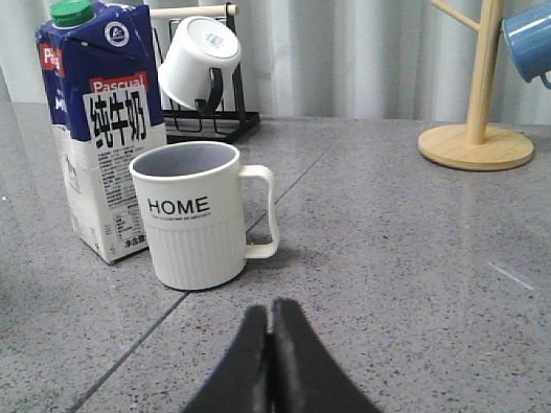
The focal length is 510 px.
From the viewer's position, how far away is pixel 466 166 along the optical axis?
571 mm

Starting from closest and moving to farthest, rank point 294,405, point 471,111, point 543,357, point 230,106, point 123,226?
point 294,405
point 543,357
point 123,226
point 471,111
point 230,106

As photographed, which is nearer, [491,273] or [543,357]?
[543,357]

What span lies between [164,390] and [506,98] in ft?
2.01

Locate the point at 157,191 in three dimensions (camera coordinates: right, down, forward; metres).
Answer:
(-0.083, -0.010, 0.359)

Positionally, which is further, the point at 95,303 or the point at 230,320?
the point at 95,303

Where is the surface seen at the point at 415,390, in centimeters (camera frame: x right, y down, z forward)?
(7.9, 10.4, 29.6)

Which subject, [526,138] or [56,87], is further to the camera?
[526,138]

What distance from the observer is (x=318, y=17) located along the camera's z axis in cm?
75.3

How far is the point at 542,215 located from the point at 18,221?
1.674ft

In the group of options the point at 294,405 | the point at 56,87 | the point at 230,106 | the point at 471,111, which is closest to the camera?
the point at 294,405

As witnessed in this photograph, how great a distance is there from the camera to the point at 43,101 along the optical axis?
1.05 metres

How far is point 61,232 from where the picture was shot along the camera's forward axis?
50.3cm

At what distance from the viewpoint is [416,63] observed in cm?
73.7

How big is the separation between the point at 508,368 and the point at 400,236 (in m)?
0.16

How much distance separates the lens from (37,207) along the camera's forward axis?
560 millimetres

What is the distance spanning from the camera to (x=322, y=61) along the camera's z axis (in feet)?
2.57

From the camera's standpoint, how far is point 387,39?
72.2 cm

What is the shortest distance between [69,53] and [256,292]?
0.22 metres

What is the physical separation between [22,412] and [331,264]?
0.24m

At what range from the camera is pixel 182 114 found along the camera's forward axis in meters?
0.81

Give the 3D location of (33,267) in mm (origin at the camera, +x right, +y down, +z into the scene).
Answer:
(-210, 53, 449)

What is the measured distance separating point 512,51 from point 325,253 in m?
0.31
